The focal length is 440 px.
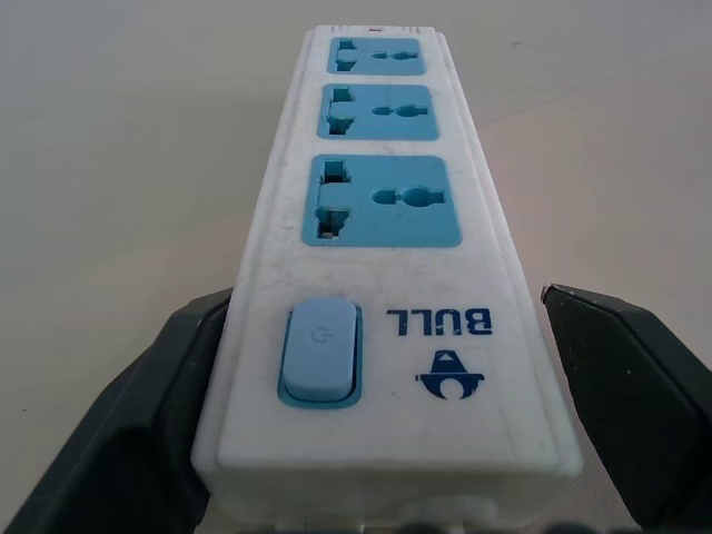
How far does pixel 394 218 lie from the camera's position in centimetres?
8.9

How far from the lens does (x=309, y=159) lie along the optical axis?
0.103 meters

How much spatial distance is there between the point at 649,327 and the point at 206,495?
0.075 m

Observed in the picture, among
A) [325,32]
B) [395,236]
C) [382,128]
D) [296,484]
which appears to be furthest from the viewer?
[325,32]

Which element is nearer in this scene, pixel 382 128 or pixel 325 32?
pixel 382 128

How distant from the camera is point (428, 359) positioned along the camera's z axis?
6.7cm

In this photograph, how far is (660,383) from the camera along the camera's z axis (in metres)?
0.063

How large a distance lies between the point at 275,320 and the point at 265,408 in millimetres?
15

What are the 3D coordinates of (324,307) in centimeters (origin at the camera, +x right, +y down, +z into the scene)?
(-0.5, 0.6, 7.0)

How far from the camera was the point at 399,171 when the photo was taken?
0.100 meters

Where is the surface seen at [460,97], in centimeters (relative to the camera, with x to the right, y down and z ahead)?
(3.0, -4.9, 12.5)

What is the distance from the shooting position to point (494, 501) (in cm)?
6.4

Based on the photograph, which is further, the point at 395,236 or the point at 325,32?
the point at 325,32

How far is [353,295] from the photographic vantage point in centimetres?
7.5

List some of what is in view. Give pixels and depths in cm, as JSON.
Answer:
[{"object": "power strip", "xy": [384, 234], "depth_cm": 8.5}]

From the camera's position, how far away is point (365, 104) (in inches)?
4.76

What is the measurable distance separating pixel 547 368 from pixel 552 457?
0.043 ft
